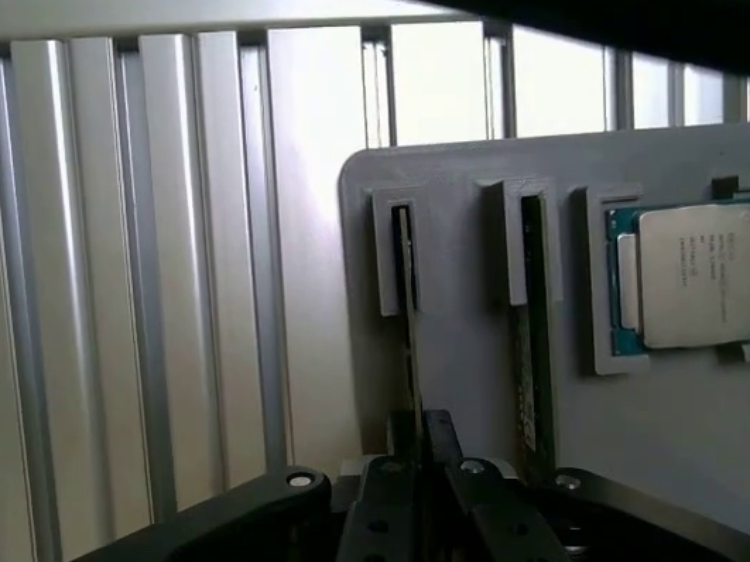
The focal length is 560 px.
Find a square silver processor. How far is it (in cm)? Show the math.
Position in the image: (702, 268)
Opposite edges: (698, 207), (704, 345)
Apparent span = √((704 - 698)² + (345 - 207)²) = 138 px
True span ≈ 4.2 cm
Distance = focal length · true span / apparent span = 560 · 4.2 / 138 = 17.0 cm
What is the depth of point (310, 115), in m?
0.179
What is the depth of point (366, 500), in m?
0.097
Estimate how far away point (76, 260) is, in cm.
18.0
